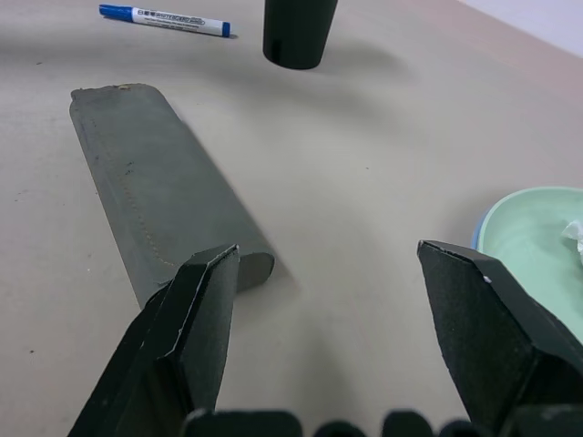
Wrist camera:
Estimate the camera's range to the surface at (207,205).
16.7 cm, roughly.
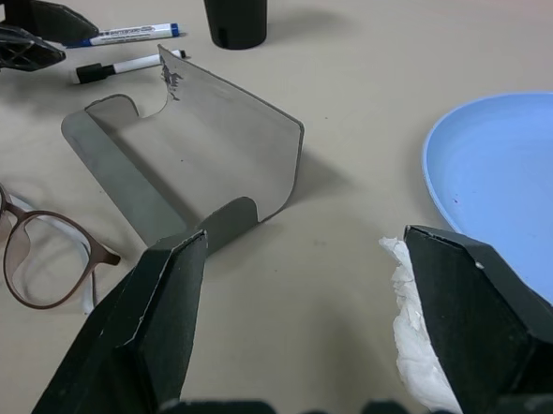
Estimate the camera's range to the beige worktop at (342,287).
17.9 cm, roughly.
